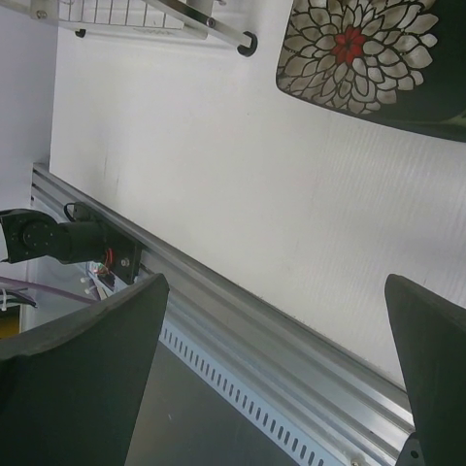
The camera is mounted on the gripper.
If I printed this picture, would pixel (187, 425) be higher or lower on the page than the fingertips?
Lower

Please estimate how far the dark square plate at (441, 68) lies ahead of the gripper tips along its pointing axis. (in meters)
About 0.179 m

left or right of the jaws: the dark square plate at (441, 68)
Right

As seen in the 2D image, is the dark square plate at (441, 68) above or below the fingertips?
Above

